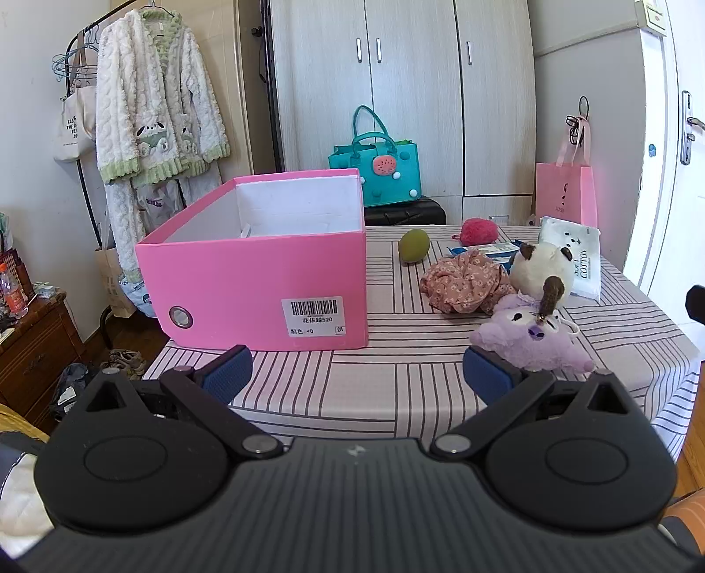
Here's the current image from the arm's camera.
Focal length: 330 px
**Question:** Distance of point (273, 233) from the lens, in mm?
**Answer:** 535 mm from the camera.

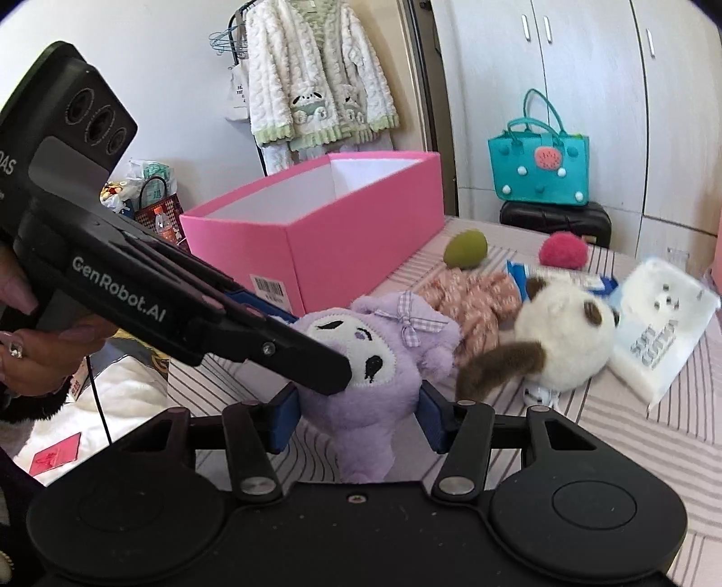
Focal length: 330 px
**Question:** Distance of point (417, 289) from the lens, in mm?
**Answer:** 349 mm from the camera.

